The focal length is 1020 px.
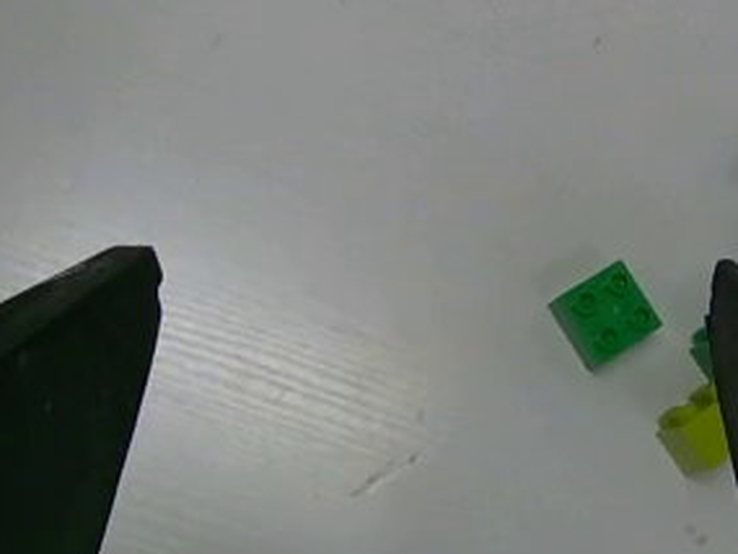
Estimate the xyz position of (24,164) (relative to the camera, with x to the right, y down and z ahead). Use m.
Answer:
(-0.136, -0.046, 0.416)

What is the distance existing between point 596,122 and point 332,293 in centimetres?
13.6

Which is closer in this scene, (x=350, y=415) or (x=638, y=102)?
(x=350, y=415)

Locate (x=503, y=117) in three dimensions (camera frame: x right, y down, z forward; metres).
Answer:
(0.058, -0.068, 0.430)

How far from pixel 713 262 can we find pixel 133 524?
25.1cm

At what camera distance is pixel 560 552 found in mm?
396

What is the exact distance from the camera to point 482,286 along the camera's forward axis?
41.5 cm

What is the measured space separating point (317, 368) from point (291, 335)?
17 mm

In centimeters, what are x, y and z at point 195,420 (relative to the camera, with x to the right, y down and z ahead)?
(-6.5, 5.3, 40.0)

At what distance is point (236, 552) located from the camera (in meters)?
0.391

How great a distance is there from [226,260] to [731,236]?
211 millimetres

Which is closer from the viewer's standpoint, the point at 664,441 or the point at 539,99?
the point at 664,441

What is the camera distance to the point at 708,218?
0.425m

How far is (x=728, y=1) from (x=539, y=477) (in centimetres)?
23.2

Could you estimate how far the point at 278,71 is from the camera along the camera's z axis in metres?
0.429

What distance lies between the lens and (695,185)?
428 millimetres

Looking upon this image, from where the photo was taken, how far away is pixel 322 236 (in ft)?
1.364

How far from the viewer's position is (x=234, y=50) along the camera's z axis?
430 mm

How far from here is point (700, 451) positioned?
1.256 feet

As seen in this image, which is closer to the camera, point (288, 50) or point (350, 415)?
point (350, 415)

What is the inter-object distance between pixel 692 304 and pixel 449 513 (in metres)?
0.131
